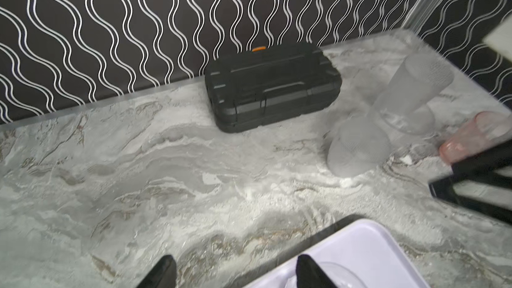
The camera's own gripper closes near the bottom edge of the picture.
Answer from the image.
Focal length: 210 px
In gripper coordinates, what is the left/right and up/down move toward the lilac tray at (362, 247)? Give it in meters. Go 0.180 m right and 0.166 m down.
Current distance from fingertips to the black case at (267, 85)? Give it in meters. roughly 0.318 m
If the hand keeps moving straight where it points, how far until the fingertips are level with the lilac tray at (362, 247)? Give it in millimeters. 144 mm or so.
